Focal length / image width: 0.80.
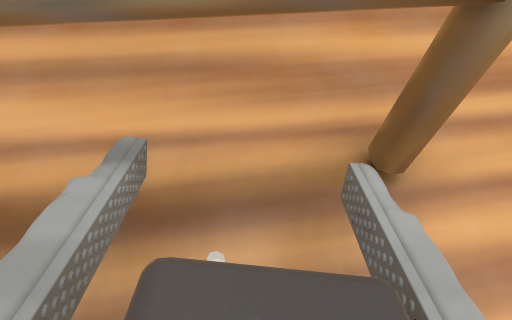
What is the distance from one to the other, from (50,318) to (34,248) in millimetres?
17

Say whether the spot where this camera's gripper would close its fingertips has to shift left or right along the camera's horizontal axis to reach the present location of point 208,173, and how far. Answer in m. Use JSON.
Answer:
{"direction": "left", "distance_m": 0.019}

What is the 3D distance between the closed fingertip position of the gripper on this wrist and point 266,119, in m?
0.058

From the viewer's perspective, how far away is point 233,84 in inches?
9.09

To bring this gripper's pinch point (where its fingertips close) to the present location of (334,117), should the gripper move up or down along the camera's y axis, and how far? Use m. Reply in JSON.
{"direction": "up", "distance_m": 0.027}

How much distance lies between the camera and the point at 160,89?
22.3cm

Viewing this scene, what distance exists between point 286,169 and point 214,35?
101 mm

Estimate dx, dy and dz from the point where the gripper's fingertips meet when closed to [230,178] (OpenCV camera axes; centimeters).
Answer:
(-0.9, 0.5, 3.0)

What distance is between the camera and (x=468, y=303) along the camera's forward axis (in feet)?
0.318

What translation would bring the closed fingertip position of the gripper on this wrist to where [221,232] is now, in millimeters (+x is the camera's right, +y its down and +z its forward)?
(-12, 29, 15)

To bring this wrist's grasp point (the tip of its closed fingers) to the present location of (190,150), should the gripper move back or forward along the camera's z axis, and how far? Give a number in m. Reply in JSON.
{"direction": "forward", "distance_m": 0.036}

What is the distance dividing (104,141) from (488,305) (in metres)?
0.191

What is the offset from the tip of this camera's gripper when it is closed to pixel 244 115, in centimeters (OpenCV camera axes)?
(-0.2, -2.7, 5.1)

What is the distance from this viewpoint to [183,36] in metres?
0.247

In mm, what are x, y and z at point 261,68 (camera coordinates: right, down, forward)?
(3, -53, 240)

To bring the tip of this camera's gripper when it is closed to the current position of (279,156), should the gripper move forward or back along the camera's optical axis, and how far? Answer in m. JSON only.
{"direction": "forward", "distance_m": 0.040}

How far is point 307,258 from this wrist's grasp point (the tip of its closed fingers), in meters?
0.049

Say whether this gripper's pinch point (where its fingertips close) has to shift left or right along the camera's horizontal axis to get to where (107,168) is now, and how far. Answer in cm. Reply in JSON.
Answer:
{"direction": "left", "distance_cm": 4.5}

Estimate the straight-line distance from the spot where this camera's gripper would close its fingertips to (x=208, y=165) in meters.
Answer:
0.038

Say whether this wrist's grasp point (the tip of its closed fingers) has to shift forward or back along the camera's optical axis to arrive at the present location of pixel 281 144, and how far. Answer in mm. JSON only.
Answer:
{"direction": "forward", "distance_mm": 44}
